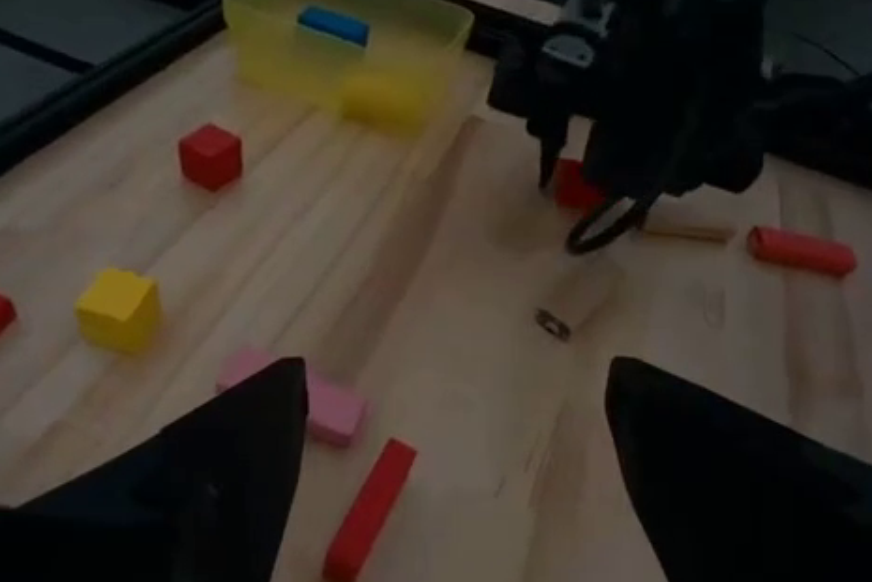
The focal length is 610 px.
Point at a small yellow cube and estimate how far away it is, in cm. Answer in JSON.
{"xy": [117, 308], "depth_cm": 30.6}
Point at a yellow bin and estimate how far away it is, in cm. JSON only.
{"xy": [379, 83], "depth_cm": 47.6}
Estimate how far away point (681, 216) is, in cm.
47.9
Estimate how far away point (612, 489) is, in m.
0.316
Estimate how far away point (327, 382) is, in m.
0.330
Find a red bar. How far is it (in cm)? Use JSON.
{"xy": [362, 522], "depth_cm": 25.6}
